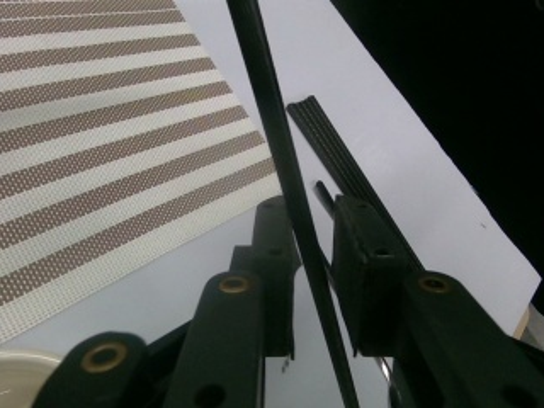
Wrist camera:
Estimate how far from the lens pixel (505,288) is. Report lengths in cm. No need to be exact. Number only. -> 33
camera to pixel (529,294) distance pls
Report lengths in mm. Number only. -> 342
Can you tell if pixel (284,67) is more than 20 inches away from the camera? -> no
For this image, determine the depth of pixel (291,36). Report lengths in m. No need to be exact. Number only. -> 0.34
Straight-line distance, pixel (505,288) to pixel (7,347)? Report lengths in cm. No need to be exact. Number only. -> 37
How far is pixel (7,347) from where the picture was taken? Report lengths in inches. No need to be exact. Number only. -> 6
